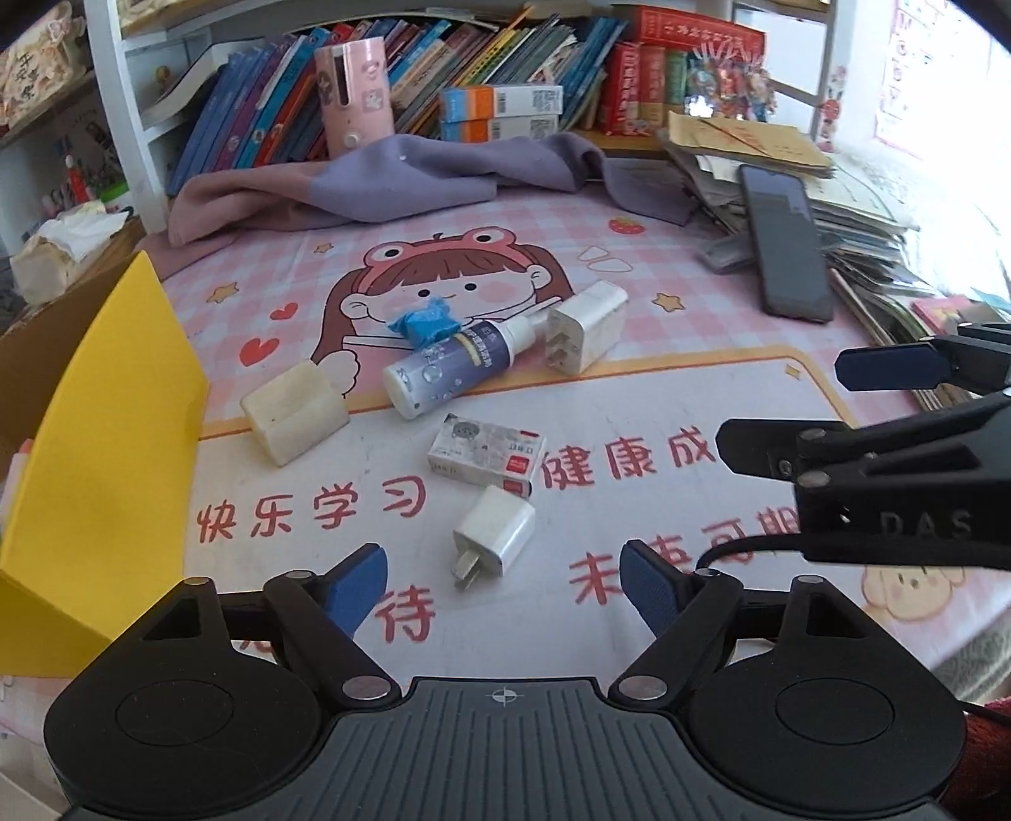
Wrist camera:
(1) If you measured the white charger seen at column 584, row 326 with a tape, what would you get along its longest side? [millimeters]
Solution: roughly 66 mm
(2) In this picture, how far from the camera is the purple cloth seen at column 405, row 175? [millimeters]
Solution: roughly 421 mm
